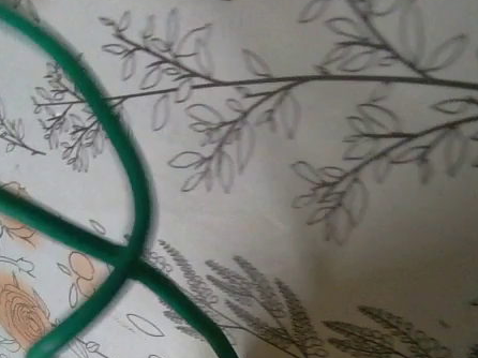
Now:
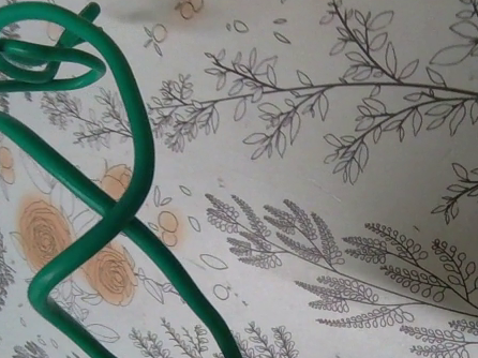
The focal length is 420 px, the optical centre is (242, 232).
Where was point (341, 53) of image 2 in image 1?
[319, 19]
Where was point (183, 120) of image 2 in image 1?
[83, 125]
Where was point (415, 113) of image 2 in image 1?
[453, 135]
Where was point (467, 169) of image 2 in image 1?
out of view
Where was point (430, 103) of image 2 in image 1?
out of view
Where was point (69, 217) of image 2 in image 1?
out of view
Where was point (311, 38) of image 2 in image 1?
out of view
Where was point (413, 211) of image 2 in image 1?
[439, 298]
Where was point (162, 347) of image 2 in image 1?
out of view
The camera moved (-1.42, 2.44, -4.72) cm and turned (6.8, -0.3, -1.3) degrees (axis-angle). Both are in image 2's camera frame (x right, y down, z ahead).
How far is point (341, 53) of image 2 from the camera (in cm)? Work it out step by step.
In image 1: (319, 19)
Lens distortion: small
Corrected for the turn = (319, 19) rotated by (-6.8, 0.3, 1.3) degrees = (321, 80)
Parallax in y = 80 - 53 = 27 px
Pixels from centre = 80 - 232 = -152 px
Depth = (focal length * move down - pixels from centre * move ahead) / parallax = (420 * 2.44 - (-152) * (-4.72)) / 27 = (1024.8 - 717.44) / 27 = 307.36 / 27 = 11.4 cm
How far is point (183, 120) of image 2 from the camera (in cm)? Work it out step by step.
In image 1: (83, 125)
Lens distortion: small
Corrected for the turn = (83, 125) rotated by (-6.8, 0.3, 1.3) degrees = (91, 173)
Parallax in x = 91 - 183 = -92 px
Pixels from centre = 91 - 242 = -151 px
Depth = (focal length * move right - pixels from centre * move ahead) / parallax = (420 * (-1.42) - (-151) * (-4.72)) / (-92) = (-596.4 - 712.72) / (-92) = -1309.12 / (-92) = 14.2 cm
